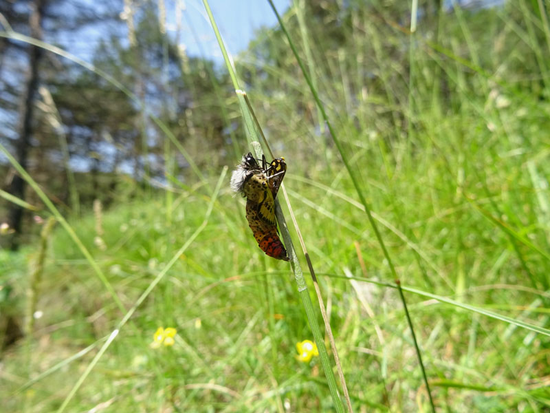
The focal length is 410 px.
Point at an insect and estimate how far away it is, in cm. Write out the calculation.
Position in the image: (261, 200)
Opposite edges: (249, 152), (272, 257)
Size in the image = √((272 − 249)² + (257 − 152)²) = 107 px
True size ≈ 2.1 cm
Distance = focal length × true size ÷ size in the image = 410 × 2.1 ÷ 107 = 8.0 cm
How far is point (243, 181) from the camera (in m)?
0.079
